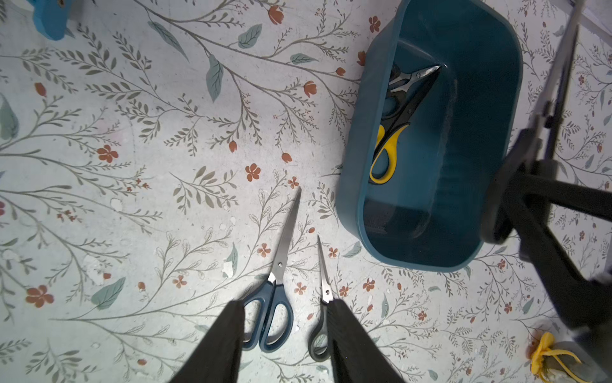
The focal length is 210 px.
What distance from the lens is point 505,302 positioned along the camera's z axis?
12.78 inches

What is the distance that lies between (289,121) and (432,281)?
270mm

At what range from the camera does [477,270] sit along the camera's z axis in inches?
11.96

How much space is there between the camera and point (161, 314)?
7.97 inches

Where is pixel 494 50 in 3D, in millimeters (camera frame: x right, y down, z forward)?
(210, -136, 223)

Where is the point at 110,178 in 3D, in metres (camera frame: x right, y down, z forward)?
(-0.157, -0.009, 0.183)

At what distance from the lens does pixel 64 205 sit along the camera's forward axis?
176 millimetres

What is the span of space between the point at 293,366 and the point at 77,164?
280 mm

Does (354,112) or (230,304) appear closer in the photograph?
(230,304)

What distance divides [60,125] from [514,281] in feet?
1.884

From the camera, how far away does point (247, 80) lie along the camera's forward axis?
0.204 meters

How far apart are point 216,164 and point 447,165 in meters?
0.275

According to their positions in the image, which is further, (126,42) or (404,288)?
(404,288)

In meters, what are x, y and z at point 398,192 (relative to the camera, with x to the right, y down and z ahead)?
(0.127, 0.003, 0.261)

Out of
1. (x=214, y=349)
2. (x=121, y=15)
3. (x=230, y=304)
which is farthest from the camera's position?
(x=121, y=15)

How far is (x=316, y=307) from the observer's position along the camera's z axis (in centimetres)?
24.4

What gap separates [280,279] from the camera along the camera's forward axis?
8.76 inches

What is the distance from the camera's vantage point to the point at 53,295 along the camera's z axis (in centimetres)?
18.0

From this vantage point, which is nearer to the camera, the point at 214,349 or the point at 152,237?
the point at 214,349

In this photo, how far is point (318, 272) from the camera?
240 millimetres

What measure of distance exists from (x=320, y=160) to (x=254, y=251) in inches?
4.45

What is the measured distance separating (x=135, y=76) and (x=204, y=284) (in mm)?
185

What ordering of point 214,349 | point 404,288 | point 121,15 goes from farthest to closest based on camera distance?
1. point 404,288
2. point 121,15
3. point 214,349
